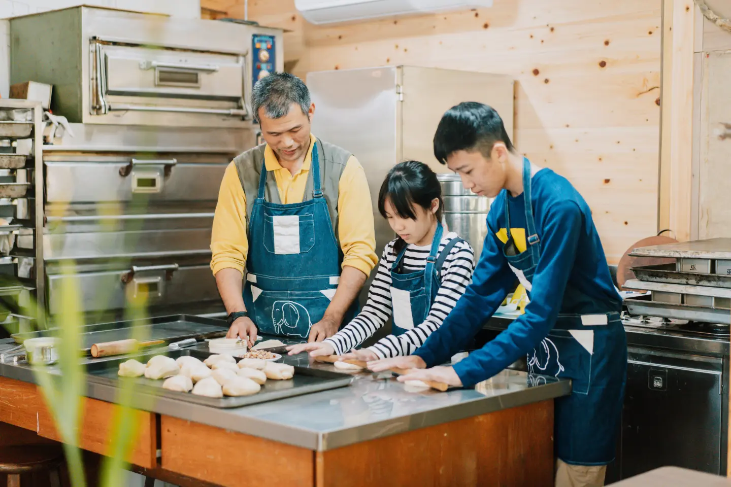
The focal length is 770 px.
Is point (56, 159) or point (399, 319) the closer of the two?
point (399, 319)

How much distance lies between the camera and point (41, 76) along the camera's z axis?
12.2 ft

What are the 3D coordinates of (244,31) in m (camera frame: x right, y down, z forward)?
(-0.63, -1.11, 4.02)

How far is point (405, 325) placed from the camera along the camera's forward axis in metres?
2.40

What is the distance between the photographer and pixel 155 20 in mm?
390

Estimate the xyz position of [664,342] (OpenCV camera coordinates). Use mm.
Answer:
(931, 308, 2402)

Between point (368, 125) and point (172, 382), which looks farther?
point (368, 125)

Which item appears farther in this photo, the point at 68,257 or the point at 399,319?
the point at 68,257

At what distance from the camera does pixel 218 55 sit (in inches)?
155

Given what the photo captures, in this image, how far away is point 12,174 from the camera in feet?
11.1

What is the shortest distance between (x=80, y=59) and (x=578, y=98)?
89.7 inches

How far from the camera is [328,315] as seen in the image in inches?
97.7

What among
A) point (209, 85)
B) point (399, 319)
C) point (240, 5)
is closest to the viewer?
point (399, 319)

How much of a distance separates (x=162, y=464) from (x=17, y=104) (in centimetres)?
227

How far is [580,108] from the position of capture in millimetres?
3510

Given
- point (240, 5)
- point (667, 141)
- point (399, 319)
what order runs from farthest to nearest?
1. point (240, 5)
2. point (667, 141)
3. point (399, 319)

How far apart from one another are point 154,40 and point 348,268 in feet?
7.22

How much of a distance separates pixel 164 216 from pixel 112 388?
218 cm

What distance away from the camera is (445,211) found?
132 inches

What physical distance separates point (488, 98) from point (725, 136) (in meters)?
1.07

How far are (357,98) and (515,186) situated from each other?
1888 mm

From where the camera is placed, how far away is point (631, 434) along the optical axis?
2.48 meters

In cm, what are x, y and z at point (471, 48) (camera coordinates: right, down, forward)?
(53, -98, 388)
